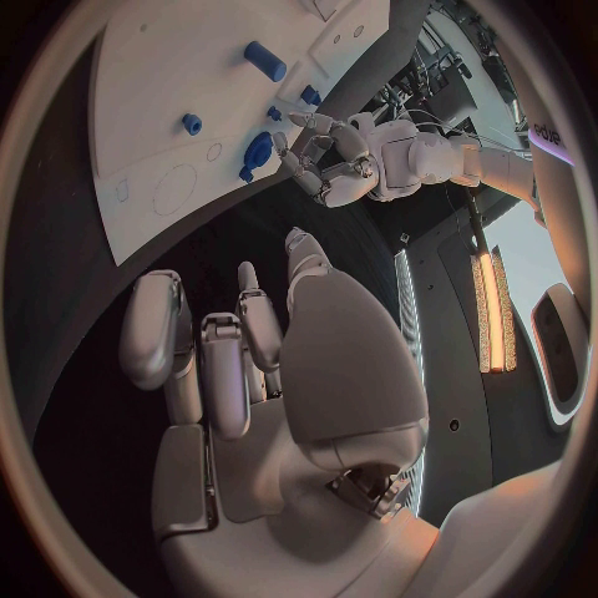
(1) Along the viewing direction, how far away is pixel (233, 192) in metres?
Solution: about 0.324 meters
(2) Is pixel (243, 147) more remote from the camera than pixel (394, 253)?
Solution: no
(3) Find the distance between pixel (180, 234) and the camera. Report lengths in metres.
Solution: about 0.255 meters
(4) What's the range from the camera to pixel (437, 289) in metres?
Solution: about 1.485 meters
